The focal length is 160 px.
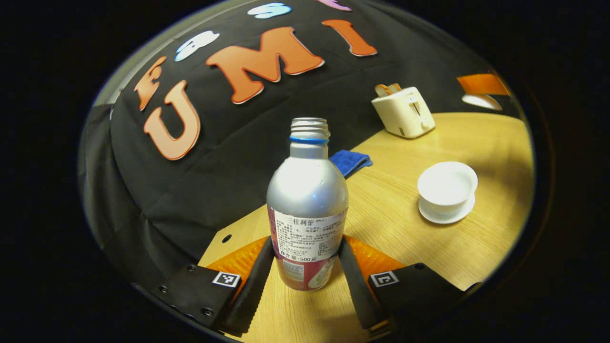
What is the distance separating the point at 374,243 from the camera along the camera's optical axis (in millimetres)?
184

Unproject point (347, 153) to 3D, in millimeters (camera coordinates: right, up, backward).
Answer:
(147, 83, -510)

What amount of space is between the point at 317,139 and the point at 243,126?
48.1 cm

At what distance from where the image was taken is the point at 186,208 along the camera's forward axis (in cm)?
53.3

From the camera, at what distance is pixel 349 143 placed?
1.910 feet

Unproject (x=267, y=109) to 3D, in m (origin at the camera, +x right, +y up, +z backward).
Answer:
(-0.132, 0.260, -0.478)

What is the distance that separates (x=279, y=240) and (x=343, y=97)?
574 mm

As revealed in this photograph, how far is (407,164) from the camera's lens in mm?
307

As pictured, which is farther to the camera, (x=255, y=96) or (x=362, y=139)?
(x=362, y=139)

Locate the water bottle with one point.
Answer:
[307,205]

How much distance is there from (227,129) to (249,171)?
200mm

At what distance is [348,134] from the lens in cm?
56.5

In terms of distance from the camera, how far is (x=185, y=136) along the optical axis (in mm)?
440

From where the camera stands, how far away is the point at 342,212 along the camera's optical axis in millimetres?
98

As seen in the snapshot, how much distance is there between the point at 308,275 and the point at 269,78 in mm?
591

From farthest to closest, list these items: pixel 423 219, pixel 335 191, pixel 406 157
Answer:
1. pixel 406 157
2. pixel 423 219
3. pixel 335 191

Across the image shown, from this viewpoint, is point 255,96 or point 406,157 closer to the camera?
point 406,157

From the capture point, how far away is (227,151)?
1.650 ft
